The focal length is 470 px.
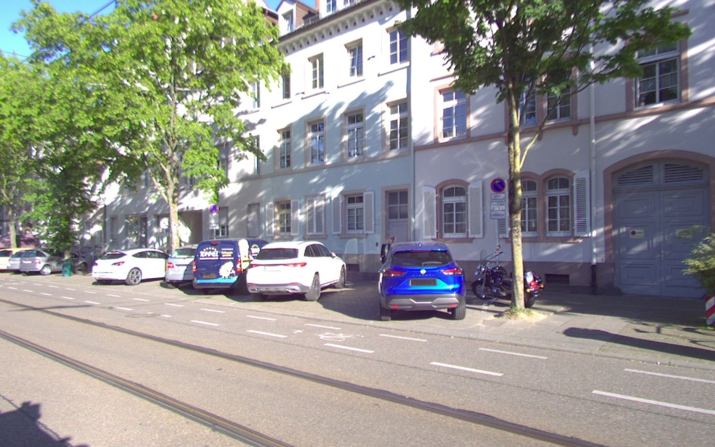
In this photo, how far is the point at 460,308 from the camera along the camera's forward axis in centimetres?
903

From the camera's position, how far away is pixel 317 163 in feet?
67.0

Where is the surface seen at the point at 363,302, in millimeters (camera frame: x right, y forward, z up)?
(186, 13259, -2202)

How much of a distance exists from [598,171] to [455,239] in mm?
4898

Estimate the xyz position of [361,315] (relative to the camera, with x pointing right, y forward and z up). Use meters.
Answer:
(0.09, 11.21, -2.16)

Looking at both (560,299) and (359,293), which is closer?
(560,299)

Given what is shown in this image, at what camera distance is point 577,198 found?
1317 centimetres

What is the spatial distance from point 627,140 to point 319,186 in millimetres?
11662

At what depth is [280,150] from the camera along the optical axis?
22111 mm

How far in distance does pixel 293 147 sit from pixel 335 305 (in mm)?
10179

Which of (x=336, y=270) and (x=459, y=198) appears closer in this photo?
(x=336, y=270)

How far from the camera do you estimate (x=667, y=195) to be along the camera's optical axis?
12.1 metres

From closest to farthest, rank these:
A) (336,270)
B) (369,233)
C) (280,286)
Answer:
1. (280,286)
2. (336,270)
3. (369,233)

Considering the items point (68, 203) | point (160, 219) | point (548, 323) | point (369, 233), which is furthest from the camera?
point (160, 219)

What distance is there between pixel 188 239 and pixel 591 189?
75.2 feet

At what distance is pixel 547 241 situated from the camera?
13717 mm

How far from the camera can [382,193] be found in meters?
17.8

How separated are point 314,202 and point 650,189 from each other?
12.5m

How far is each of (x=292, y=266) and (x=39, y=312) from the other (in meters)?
6.57

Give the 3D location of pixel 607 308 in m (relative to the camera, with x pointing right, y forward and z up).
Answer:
(5.97, 10.97, -1.97)

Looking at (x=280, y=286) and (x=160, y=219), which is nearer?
(x=280, y=286)

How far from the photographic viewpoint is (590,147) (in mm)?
13120

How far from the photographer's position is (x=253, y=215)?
23199 mm
